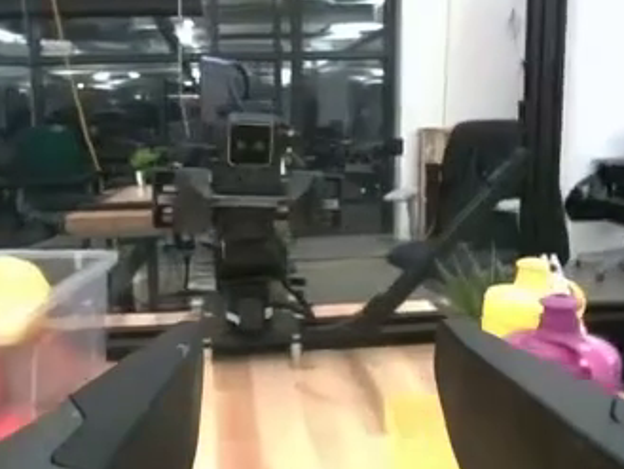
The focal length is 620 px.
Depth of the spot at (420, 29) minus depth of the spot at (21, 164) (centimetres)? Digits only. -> 60
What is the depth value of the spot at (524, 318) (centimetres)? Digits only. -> 32
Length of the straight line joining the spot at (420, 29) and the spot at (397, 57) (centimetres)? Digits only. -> 25
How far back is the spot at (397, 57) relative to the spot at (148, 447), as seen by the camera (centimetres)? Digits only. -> 414
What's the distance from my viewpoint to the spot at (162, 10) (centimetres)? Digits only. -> 403
